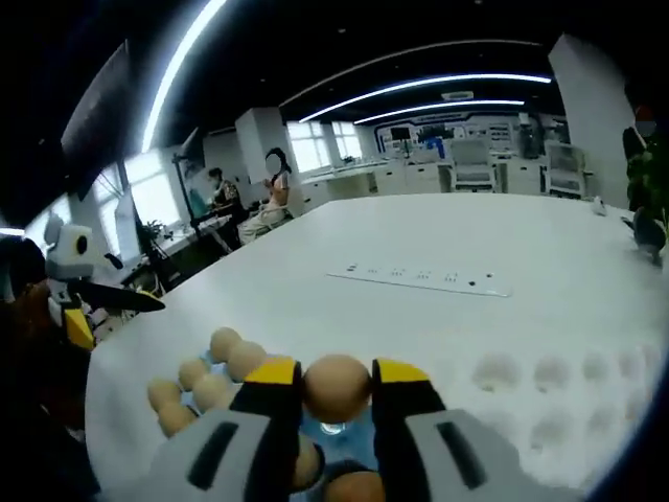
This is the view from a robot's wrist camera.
What's the camera's distance to the spot at (153,301)? No need to be exact. Write numbers in words.
Twenty-one centimetres.
If you measured straight from the flush socket strip at pixel (423,278) to the brown egg at pixel (338,391) with a ruler, what would you get? No need to be exact. Write numbers in words.
Twenty-five centimetres.
Tell me the distance between the camera and the flush socket strip at pixel (423,278). No need to be exact. Write numbers in words.
Thirty centimetres.
